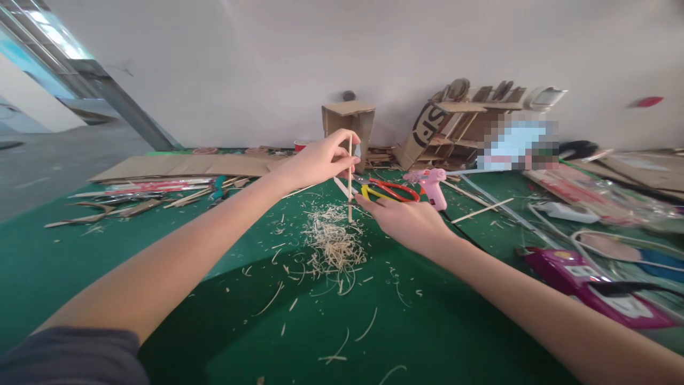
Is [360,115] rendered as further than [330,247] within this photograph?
Yes

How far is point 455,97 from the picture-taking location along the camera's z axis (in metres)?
0.332

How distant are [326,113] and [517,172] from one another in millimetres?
567

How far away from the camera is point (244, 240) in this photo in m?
0.274

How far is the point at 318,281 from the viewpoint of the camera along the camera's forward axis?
0.218 m

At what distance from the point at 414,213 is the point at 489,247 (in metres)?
0.172

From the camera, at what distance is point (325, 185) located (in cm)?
40.5

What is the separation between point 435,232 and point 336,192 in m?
0.220

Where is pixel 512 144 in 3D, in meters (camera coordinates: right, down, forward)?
(0.472, -0.168, 0.445)

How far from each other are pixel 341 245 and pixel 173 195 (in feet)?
1.280

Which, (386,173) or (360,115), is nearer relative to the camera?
(360,115)

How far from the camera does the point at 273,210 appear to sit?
1.094ft

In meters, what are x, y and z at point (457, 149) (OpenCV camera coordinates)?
(0.335, -0.155, 0.458)

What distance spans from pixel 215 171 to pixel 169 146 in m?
0.320

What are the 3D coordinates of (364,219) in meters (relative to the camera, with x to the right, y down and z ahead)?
(0.057, 0.067, 0.314)

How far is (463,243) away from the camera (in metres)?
0.200

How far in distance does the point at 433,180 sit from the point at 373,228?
0.163 meters

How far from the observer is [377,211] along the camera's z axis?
240 millimetres

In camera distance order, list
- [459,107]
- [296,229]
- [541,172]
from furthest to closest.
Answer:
[541,172] > [459,107] > [296,229]

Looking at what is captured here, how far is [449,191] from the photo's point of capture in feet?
1.289

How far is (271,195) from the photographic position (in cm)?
18.7

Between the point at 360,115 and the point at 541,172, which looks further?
the point at 541,172

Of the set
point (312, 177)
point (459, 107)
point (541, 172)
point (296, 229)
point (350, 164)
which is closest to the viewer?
point (312, 177)
